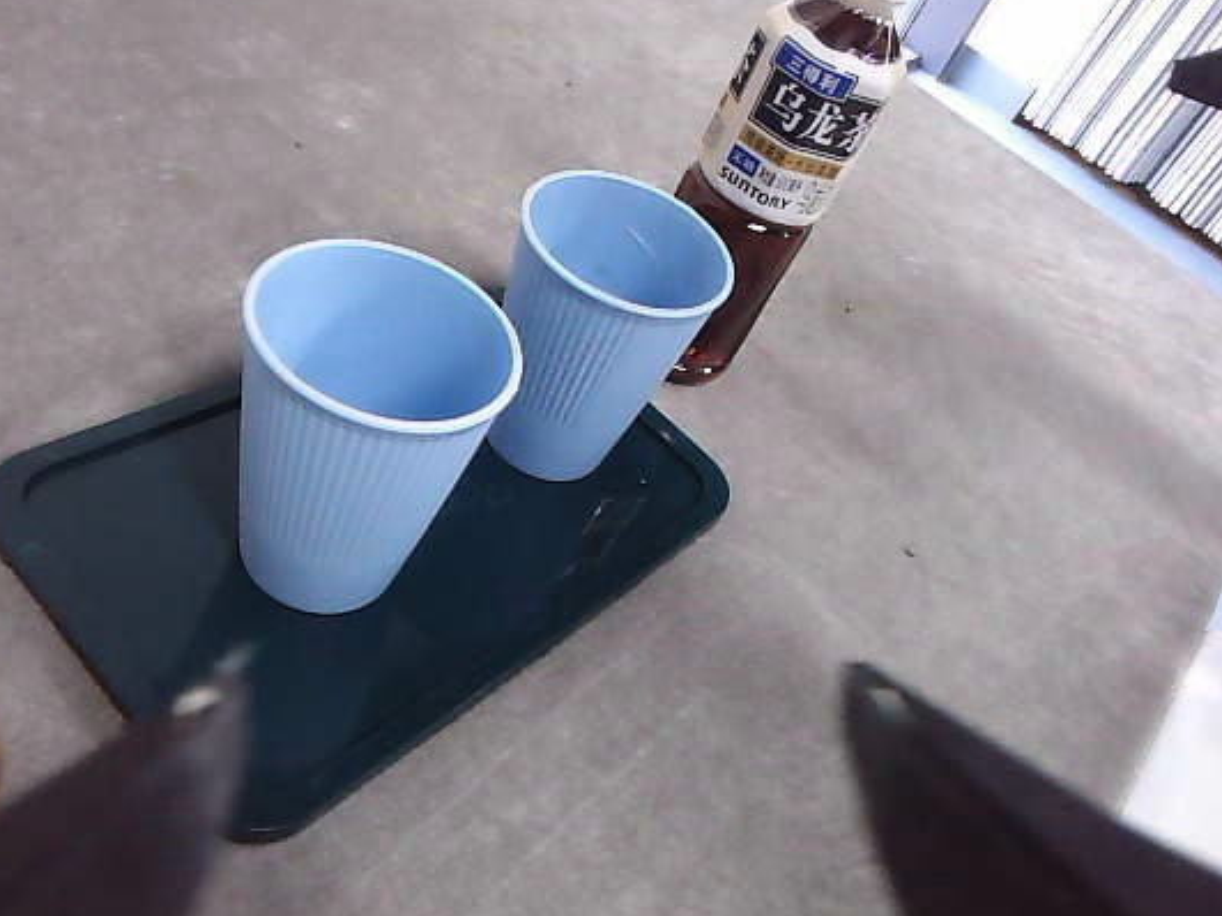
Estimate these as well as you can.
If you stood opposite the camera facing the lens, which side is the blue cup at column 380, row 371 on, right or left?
Right

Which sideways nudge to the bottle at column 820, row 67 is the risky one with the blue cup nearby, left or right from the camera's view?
Left

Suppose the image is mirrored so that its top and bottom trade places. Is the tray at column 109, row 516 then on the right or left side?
Left

